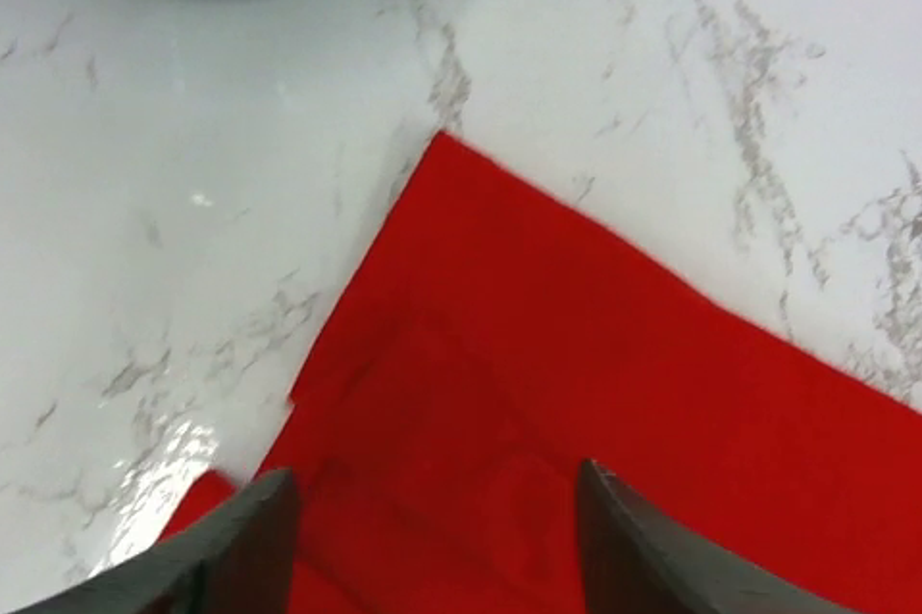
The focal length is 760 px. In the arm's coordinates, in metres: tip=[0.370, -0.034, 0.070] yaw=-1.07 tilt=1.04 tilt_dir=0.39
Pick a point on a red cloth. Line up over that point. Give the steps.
Red cloth: pixel (501, 343)
Spot straight below the gripper: (400, 494)
Gap right in the image ≈ 0.027 m
Gap up in the image ≈ 0.041 m
Image right, in the arm's axes = (cos(yaw), sin(yaw)) = (cos(-1.07), sin(-1.07)) = (0.480, -0.877)
Image up, in the arm's axes = (-sin(yaw), cos(yaw)) = (0.877, 0.480)
Move = gap right × image right + gap up × image up = 0.027 × (0.480, -0.877) + 0.041 × (0.877, 0.480) = (0.049, -0.004) m
Target = tip + move = (0.370, -0.034) + (0.049, -0.004) = (0.419, -0.038) m
Length of the move = √(0.049² + (-0.004)²) = 0.049 m
Lined up before the move (within 0.02 m)? 0.049 ≥ 0.02, so no
